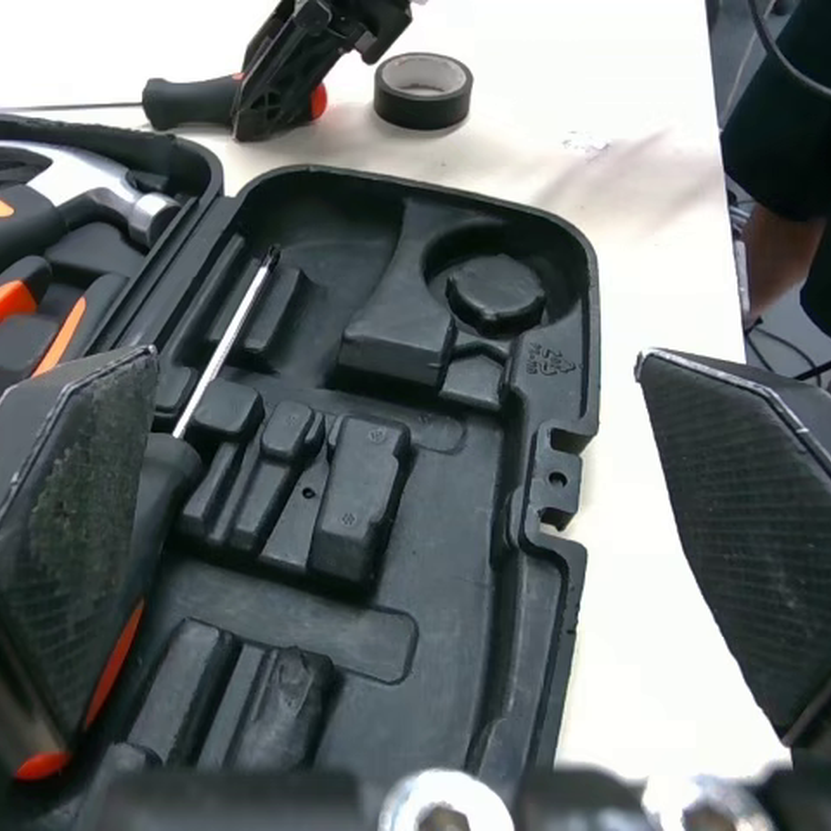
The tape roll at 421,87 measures 5.2 cm across.
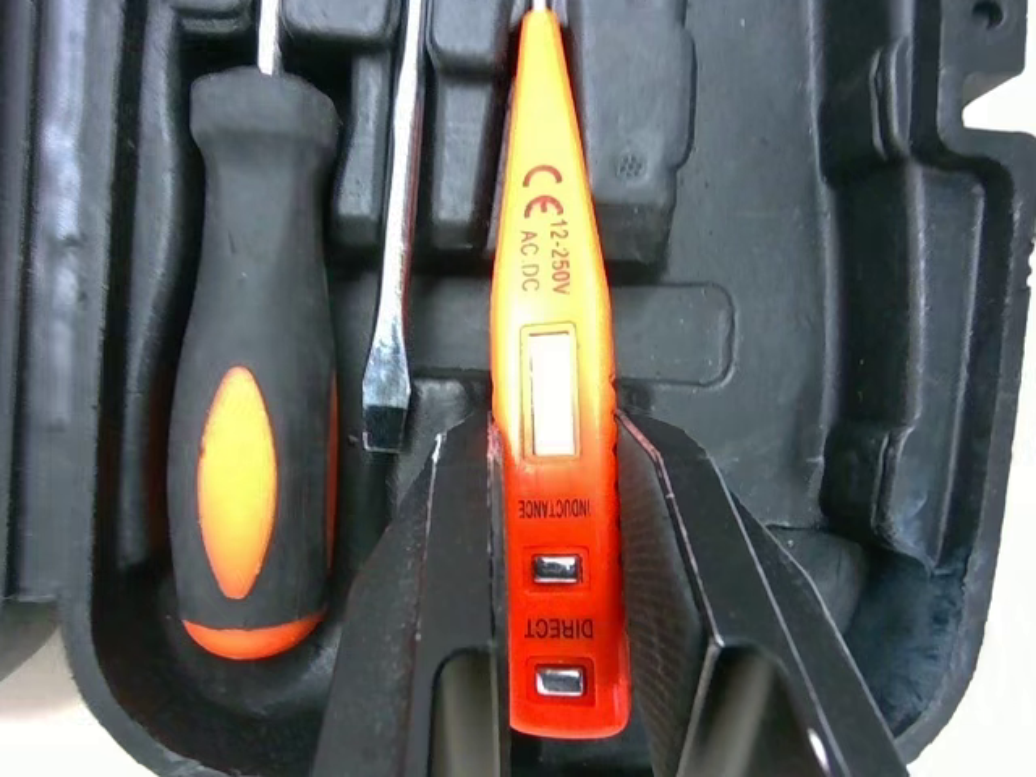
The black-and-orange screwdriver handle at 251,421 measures 2.3 cm across.
